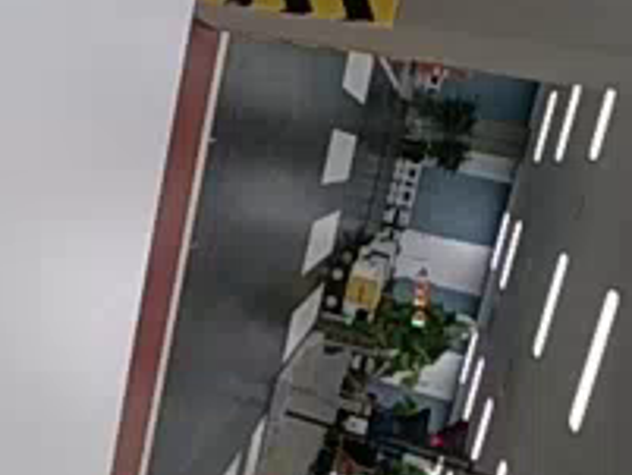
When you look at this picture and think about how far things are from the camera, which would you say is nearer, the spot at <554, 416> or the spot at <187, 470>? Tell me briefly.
Looks like the spot at <187, 470>.
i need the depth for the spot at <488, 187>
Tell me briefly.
Estimated at 13.63 meters.
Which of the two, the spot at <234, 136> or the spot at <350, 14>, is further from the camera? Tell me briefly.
The spot at <234, 136>.
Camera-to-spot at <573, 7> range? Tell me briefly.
Roughly 1.96 meters.
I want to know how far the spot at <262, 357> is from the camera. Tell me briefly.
Close to 5.77 meters.
